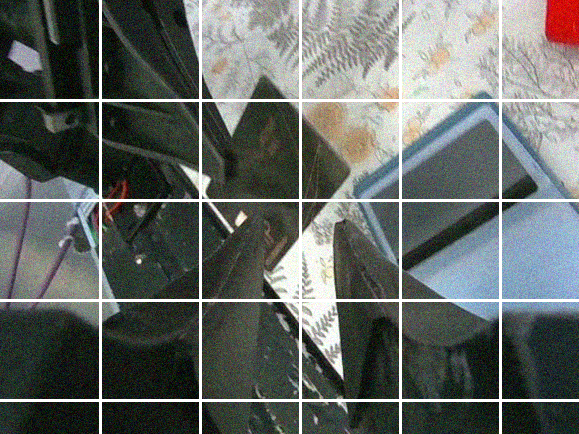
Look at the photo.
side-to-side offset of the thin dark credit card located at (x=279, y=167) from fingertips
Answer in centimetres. left: 0.8 cm
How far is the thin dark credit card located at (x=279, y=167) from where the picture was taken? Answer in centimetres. 20.5 cm
